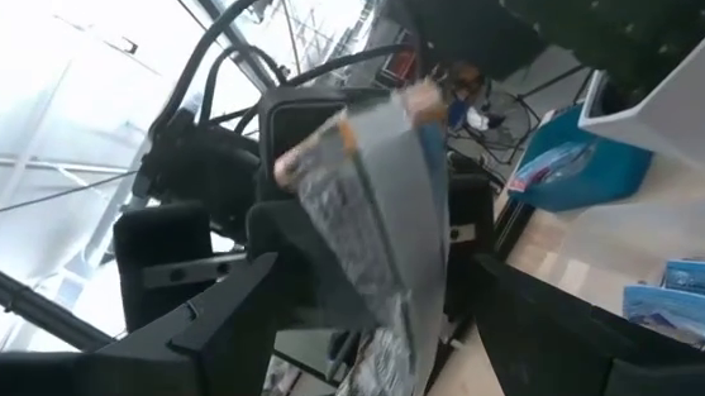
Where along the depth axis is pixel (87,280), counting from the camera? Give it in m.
around 3.454m
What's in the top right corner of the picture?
A dark green, plant-like thing in a white pot or container.
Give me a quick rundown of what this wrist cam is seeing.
Black gripper parts reach in from the lower edges, with a blurry grey and clear plastic-looking item in the middle and black equipment with cables behind it. On the right is a light wood-look surface with containers and blue packets. The left side is a bright, washed-out area with frames and bars.
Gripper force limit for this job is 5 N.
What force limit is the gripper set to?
The gripper force limit is 5 N.
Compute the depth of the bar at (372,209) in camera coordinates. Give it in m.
around 0.103m
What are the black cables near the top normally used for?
Cables like those normally carry power or signals to equipment.
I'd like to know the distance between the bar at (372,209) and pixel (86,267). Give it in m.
around 4.149m
